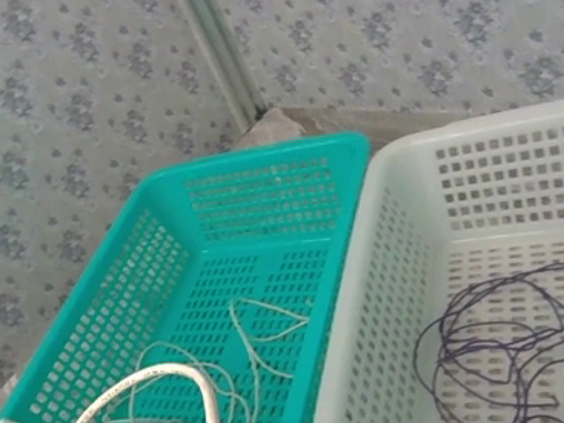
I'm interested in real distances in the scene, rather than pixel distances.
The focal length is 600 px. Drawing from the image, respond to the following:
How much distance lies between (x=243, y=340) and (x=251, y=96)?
1.568ft

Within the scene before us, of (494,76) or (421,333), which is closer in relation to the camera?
(421,333)

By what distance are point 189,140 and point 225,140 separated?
0.072m

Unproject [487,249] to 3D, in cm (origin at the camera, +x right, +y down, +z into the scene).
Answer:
(17.4, 3.4, 53.6)

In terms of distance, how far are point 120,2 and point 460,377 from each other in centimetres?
60.9

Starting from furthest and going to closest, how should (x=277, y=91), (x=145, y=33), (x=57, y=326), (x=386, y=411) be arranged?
(x=277, y=91), (x=145, y=33), (x=57, y=326), (x=386, y=411)

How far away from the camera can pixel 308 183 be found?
60.4 centimetres

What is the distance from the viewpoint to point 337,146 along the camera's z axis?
1.871 ft

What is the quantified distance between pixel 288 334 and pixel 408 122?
0.339 meters

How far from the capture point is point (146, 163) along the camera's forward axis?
837mm

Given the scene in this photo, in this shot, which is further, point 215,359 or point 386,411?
point 215,359

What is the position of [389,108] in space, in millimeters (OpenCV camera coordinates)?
(135, -131, 801)

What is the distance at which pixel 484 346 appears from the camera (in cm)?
45.9

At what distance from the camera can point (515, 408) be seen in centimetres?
41.9

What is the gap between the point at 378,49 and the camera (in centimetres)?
74.8

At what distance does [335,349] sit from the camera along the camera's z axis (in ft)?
1.255

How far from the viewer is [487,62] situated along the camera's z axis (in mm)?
677
